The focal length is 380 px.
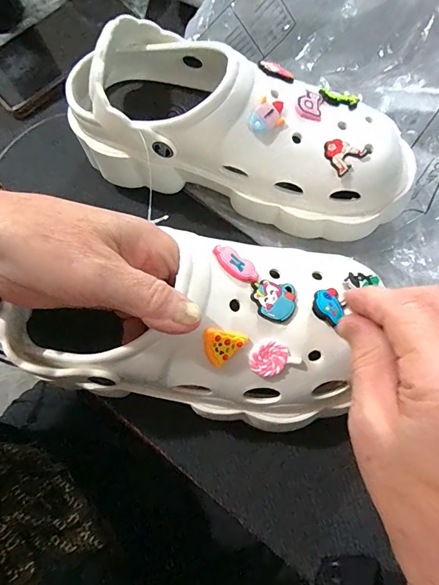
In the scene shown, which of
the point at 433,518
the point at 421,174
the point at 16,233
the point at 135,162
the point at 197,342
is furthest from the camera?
the point at 421,174

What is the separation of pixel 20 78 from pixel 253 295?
1.128 feet

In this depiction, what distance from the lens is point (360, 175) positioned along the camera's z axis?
25.6 centimetres

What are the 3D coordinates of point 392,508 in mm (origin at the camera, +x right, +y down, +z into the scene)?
(67, 83, 148)

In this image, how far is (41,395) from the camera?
51.4cm

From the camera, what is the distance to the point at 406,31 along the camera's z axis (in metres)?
0.35

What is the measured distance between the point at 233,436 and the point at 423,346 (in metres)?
0.17

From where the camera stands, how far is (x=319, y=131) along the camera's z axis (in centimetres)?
25.7

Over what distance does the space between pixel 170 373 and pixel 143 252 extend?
7.2 centimetres

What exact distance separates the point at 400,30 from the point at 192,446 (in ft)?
1.35

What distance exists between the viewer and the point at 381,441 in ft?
0.51

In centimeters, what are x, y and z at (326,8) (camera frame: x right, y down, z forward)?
(9.6, -25.4, 33.6)

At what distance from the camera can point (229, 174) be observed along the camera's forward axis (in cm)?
27.4

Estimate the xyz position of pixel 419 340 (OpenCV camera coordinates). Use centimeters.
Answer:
(7.9, 1.9, 15.0)

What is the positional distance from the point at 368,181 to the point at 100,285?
0.19m

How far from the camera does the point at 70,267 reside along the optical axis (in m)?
0.17

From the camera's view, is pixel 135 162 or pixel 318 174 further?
pixel 135 162

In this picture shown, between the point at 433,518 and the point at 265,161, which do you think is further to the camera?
the point at 265,161

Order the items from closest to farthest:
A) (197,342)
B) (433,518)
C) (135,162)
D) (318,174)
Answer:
(433,518), (197,342), (318,174), (135,162)

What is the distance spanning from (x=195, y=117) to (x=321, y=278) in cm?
12.9

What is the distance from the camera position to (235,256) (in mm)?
220

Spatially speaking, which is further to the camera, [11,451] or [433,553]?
[11,451]

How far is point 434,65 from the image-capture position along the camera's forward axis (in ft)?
1.22
